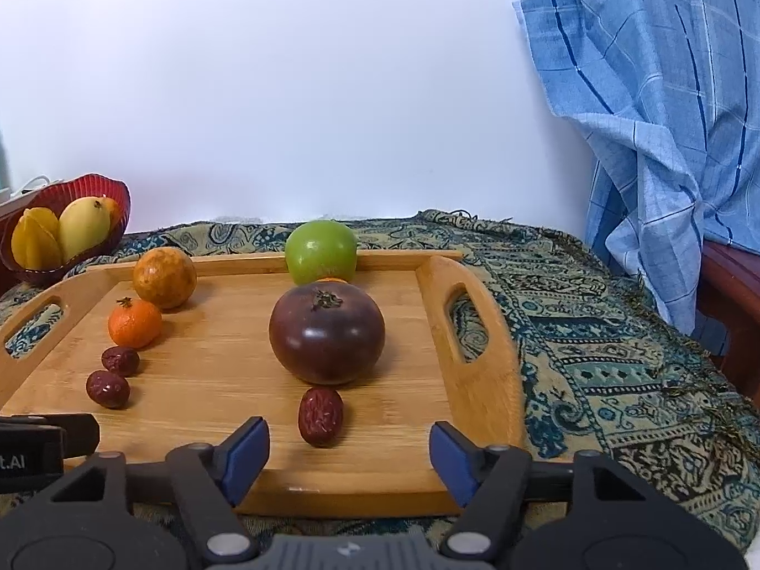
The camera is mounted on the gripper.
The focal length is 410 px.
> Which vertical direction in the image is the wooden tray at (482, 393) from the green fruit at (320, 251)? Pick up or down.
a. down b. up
a. down
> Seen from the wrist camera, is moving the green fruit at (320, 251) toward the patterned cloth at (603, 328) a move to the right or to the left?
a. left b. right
b. right
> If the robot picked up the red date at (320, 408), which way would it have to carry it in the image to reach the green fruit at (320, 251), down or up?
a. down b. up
b. up
